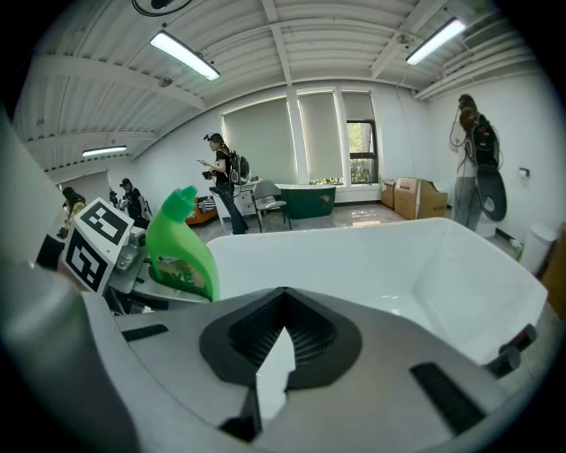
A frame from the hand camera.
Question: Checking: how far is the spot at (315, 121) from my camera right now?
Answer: Close to 226.2 cm.

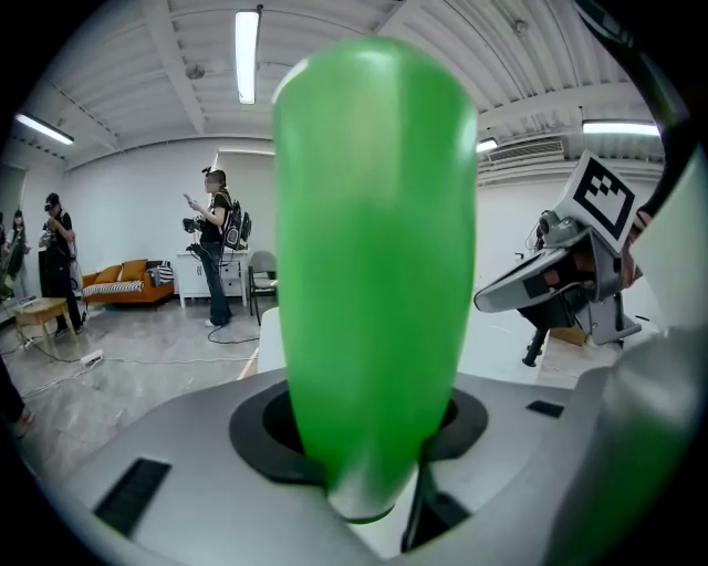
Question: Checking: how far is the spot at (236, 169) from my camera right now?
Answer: Close to 208.4 cm.

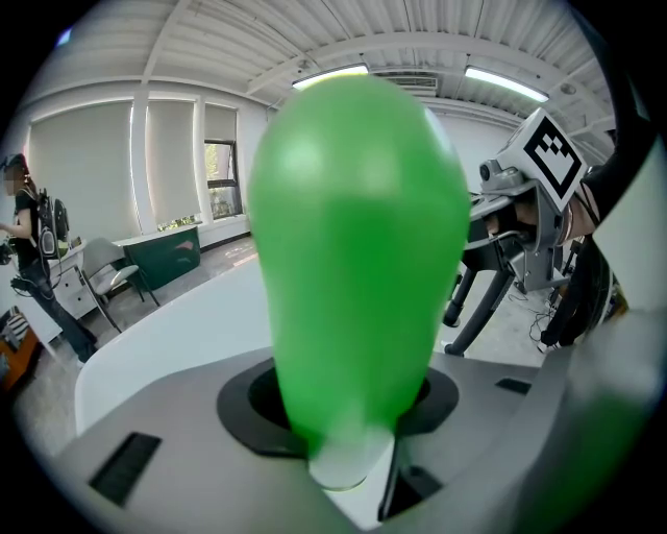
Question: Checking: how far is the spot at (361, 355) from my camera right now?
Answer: Close to 5.9 cm.

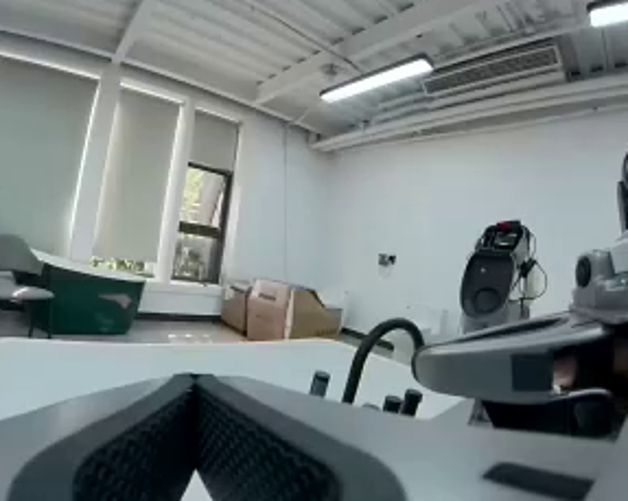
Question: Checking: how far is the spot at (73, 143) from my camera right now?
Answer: Close to 245.3 cm.

